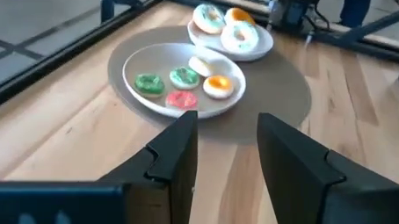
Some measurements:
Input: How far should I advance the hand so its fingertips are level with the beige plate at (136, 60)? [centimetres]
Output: Looking down the gripper's axis, the fingertips are behind the beige plate at (136, 60) by 36.7 cm.
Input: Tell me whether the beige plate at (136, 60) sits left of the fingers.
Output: yes
